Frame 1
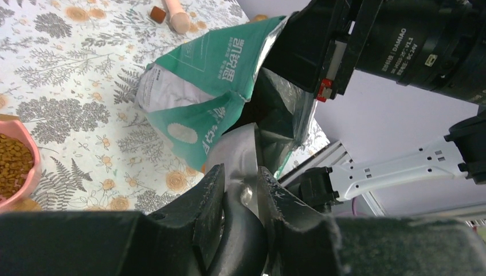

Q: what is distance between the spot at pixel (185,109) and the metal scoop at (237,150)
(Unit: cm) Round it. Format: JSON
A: {"answer_cm": 12}
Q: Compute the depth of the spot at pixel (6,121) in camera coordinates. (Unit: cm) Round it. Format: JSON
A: {"answer_cm": 33}
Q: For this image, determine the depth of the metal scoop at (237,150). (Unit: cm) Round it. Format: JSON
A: {"answer_cm": 17}
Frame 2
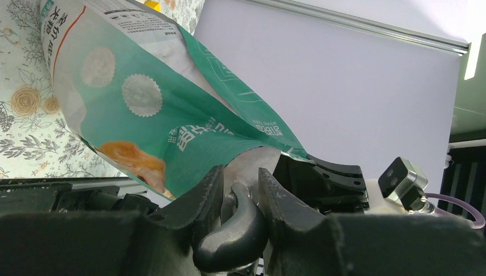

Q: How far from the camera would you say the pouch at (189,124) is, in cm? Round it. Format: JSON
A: {"answer_cm": 21}
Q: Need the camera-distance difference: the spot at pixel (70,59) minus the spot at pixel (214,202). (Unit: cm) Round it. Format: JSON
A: {"answer_cm": 15}
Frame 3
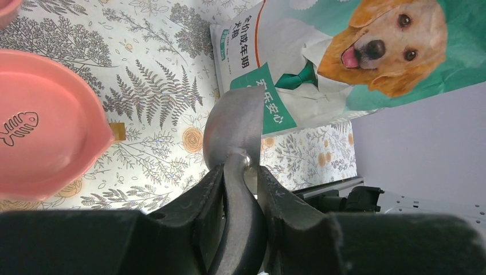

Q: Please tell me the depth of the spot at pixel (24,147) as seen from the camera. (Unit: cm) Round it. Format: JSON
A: {"answer_cm": 23}
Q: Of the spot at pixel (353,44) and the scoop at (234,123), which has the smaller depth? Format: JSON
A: {"answer": "scoop at (234,123)"}
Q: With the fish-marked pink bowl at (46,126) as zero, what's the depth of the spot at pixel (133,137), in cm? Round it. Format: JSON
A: {"answer_cm": 8}
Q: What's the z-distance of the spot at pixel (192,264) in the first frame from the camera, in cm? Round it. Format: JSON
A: {"answer_cm": 6}
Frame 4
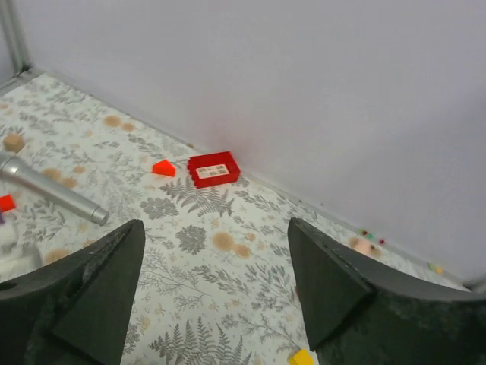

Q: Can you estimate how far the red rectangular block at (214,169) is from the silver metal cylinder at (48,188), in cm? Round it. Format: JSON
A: {"answer_cm": 32}
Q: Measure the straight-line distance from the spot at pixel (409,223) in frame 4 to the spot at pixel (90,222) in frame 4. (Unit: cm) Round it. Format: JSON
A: {"answer_cm": 63}
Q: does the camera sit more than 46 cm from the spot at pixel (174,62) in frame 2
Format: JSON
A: {"answer": false}
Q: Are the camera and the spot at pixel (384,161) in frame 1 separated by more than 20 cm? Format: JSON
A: {"answer": true}
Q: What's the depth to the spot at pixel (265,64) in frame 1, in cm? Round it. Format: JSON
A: {"answer_cm": 23}
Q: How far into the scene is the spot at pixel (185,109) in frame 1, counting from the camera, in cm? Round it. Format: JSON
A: {"answer_cm": 26}
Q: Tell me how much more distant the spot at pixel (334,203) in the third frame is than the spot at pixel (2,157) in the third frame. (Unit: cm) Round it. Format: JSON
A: {"answer_cm": 34}
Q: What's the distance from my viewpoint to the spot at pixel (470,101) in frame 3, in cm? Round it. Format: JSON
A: {"answer_cm": 66}
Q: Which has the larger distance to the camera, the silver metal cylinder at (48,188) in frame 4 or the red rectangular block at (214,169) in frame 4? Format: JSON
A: {"answer": "red rectangular block"}
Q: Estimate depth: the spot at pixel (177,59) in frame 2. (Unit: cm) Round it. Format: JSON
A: {"answer_cm": 22}
